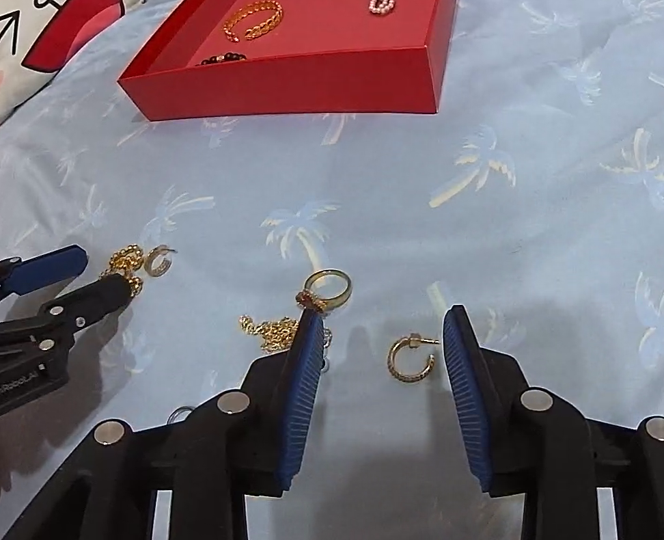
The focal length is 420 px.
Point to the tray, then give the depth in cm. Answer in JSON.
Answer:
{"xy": [279, 86], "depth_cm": 24.2}

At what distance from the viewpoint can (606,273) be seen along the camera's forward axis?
0.15 meters

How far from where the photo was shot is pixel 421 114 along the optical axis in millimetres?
230

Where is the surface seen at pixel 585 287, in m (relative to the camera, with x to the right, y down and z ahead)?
(0.102, 0.010, 0.150)

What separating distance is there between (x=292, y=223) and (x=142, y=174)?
138 millimetres

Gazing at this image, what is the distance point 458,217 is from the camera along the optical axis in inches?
7.37

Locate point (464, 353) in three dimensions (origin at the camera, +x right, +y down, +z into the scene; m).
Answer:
(0.032, 0.021, 0.100)

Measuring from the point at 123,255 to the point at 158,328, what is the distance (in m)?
0.06

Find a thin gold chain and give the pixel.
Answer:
(274,331)

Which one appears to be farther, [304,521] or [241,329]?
[241,329]

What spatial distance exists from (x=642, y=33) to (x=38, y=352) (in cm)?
39.9

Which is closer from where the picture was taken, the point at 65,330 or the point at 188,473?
the point at 188,473

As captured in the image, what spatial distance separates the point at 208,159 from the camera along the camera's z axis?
0.26 m

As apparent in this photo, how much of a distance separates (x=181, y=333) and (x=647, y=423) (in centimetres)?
18.7

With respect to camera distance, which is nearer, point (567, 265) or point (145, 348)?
point (567, 265)

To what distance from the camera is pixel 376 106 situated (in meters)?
0.24

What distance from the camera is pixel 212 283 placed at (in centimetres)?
20.5

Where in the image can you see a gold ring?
(326, 290)

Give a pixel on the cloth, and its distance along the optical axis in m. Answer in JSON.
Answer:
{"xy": [654, 203], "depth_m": 0.157}

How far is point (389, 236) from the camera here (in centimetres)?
19.2

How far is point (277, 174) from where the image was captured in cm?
23.5
